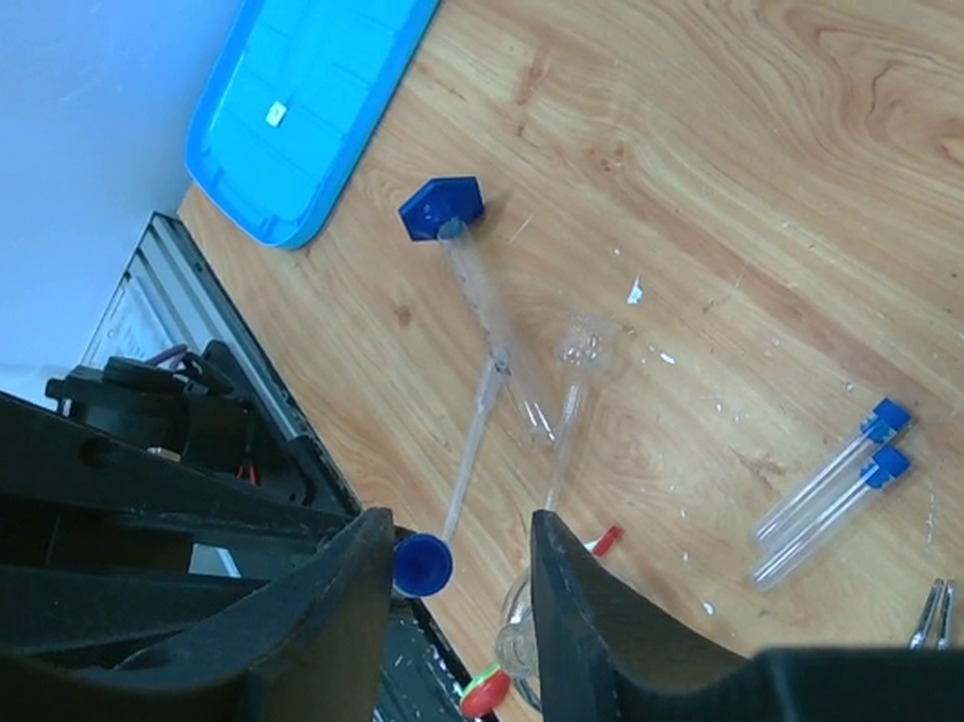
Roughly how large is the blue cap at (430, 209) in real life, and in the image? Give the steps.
True size ≈ 5.1 cm
Edge pixels: (404, 221), (479, 189)
Size in pixels = √((479 − 404)² + (221 − 189)²) = 82 px
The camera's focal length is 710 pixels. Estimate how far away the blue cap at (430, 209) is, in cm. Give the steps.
Depth = focal length × true size ÷ size in pixels = 710 × 5.1 ÷ 82 = 44.2 cm
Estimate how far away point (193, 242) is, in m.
0.689
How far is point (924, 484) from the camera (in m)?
0.288
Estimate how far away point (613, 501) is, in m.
0.373
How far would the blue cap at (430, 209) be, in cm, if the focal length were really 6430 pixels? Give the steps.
Depth = focal length × true size ÷ size in pixels = 6430 × 5.1 ÷ 82 = 399.9 cm
